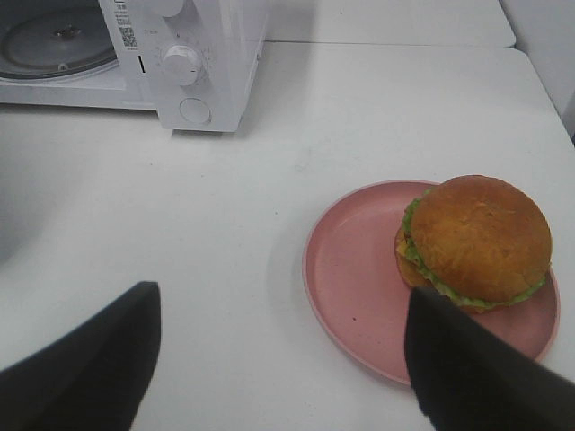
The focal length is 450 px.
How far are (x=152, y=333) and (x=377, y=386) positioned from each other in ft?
0.90

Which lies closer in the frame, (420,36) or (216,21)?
(216,21)

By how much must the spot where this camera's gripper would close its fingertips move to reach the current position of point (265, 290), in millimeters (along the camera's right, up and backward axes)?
(-20, -51, -281)

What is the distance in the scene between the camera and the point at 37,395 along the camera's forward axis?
0.212ft

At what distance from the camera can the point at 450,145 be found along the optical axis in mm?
522

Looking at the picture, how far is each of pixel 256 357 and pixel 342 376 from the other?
0.07 meters

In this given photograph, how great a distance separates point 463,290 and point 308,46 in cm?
49.6

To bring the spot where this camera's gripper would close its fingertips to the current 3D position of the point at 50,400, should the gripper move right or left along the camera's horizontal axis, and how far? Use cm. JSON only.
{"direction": "left", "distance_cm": 3.3}

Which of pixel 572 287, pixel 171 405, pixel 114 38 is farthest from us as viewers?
pixel 114 38

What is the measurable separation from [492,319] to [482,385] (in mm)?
311

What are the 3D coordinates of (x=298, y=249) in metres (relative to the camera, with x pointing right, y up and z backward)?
(0.011, -0.048, -0.431)

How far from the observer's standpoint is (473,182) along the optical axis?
31.1 centimetres

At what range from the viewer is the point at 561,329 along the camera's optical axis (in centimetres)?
36.7

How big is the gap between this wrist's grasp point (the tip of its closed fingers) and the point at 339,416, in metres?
0.25

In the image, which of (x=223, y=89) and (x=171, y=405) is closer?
(x=171, y=405)

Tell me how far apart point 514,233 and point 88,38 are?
1.884 ft

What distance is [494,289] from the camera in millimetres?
280

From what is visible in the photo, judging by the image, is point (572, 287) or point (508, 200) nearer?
point (508, 200)

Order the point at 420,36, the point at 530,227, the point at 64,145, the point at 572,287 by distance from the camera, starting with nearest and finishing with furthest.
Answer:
the point at 530,227 → the point at 572,287 → the point at 64,145 → the point at 420,36

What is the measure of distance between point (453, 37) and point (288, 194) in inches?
15.91

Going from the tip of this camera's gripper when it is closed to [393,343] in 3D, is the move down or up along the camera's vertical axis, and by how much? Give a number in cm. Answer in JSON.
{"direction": "down", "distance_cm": 8.3}

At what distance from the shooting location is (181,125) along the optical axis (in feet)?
1.75

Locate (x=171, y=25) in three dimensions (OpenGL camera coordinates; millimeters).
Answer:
(-114, 169, -440)

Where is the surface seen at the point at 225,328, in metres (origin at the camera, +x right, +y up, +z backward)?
(-0.052, -0.109, -0.378)

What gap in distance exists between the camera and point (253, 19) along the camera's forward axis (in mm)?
577

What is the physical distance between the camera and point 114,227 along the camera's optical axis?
457 mm

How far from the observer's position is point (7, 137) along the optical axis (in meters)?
0.56
